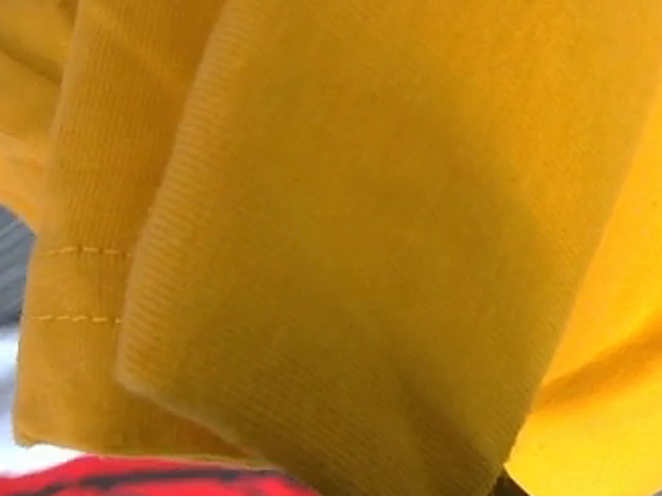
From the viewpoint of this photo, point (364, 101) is 96 mm away.
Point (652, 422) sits 160 mm from the camera.
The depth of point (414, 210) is 96 mm.
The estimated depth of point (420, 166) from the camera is 98 mm.
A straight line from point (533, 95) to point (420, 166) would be 21 mm long.
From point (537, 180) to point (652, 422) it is 82 mm.
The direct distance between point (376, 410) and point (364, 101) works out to 36 mm.
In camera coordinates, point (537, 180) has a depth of 106 mm.
